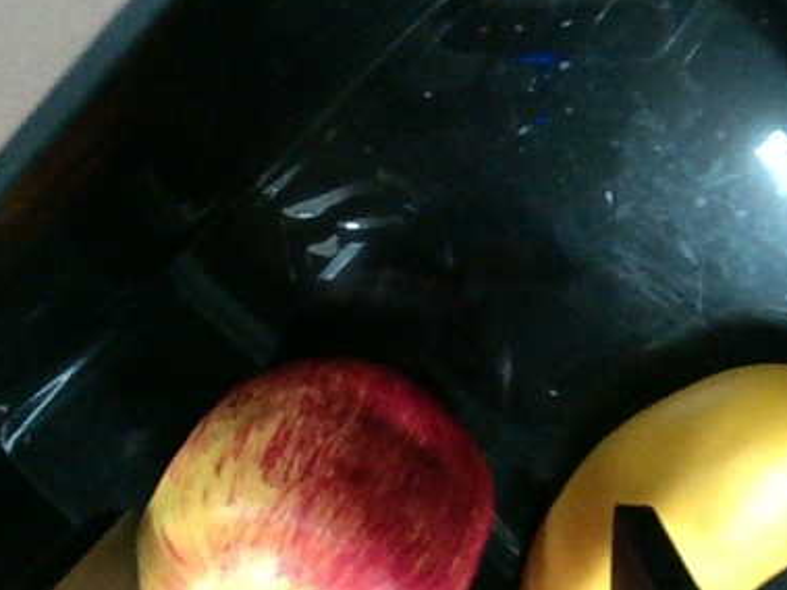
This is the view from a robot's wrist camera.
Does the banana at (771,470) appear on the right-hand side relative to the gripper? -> yes
